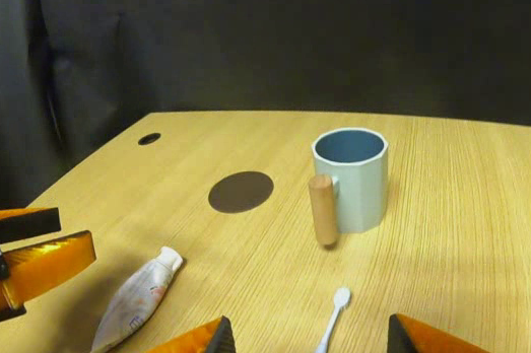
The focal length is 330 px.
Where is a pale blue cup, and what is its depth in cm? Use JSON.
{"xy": [348, 150], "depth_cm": 36.7}
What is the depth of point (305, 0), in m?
0.447
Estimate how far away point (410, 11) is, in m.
0.405
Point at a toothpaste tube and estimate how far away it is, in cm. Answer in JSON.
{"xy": [136, 299], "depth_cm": 25.5}
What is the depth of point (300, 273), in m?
0.303
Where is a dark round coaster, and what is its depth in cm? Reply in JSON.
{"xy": [245, 188], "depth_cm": 43.5}
